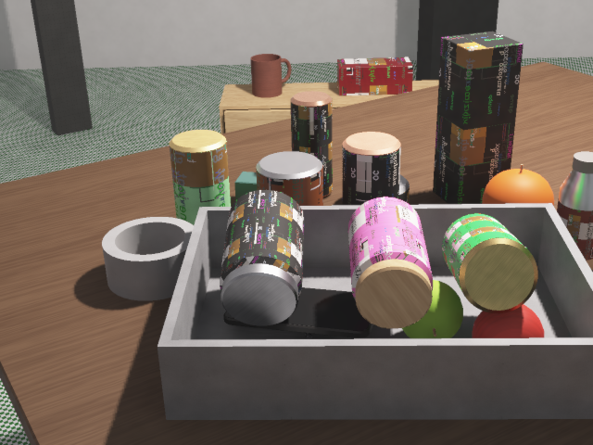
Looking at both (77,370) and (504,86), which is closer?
(77,370)

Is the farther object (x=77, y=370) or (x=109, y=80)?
(x=109, y=80)

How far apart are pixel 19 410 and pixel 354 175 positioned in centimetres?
42.7

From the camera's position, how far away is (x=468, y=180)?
3.337 ft

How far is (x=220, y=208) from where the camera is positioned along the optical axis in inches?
34.88

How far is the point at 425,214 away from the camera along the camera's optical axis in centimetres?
87.7

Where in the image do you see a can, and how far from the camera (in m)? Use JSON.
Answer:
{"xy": [489, 263], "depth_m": 0.686}

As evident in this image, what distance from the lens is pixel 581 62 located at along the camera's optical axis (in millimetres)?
3900

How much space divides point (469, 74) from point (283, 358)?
45.9cm

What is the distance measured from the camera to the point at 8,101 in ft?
11.724

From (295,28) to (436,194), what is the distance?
117.79 inches

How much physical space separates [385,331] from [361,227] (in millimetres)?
114

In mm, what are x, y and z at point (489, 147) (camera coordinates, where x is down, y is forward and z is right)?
(-92, 1007, 238)

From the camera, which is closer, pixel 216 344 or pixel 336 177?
pixel 216 344

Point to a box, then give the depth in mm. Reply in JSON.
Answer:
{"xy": [474, 113], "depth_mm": 978}

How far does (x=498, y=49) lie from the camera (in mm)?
952

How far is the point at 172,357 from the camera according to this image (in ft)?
2.172

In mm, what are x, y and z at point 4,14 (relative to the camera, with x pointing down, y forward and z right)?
(-994, 3905, -1397)

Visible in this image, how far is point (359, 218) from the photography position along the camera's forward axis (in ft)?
2.527
